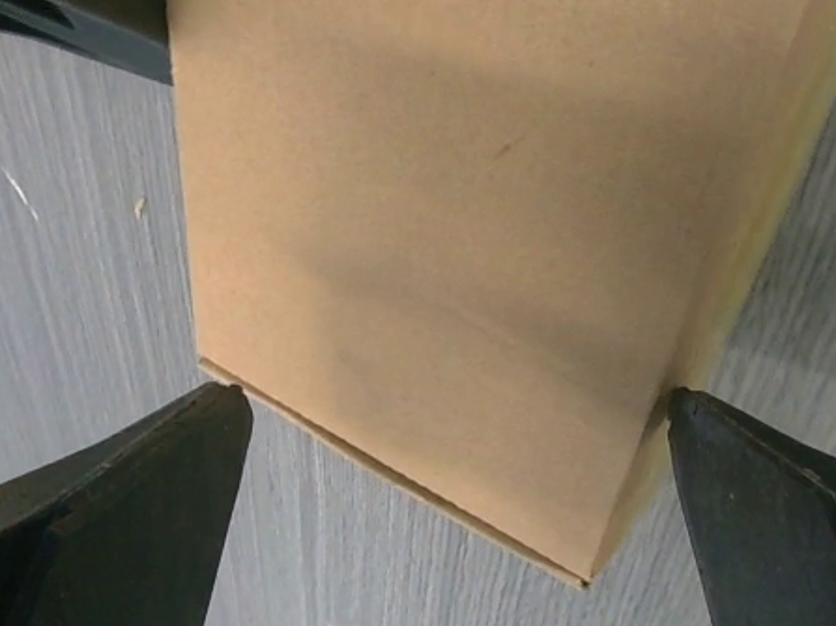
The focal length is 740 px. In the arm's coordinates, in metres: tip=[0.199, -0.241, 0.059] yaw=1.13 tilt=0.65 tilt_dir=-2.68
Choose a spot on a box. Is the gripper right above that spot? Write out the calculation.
Box: at (502, 101)
Where the gripper would land: (486, 371)
Offset right in the image ≈ 0.003 m
Offset up in the image ≈ 0.059 m
Image right, in the arm's axes = (cos(yaw), sin(yaw)) = (cos(1.13), sin(1.13)) = (0.427, 0.904)
Image up, in the arm's axes = (-sin(yaw), cos(yaw)) = (-0.904, 0.427)
Move = offset right × image right + offset up × image up = 0.003 × (0.427, 0.904) + 0.059 × (-0.904, 0.427) = (-0.052, 0.028) m
Target = tip + move = (0.199, -0.241) + (-0.052, 0.028) = (0.147, -0.213) m
Distance to move = √((-0.052)² + 0.028²) = 0.059 m
Lined up (within 0.02 m)? 0.059 ≥ 0.02, so no
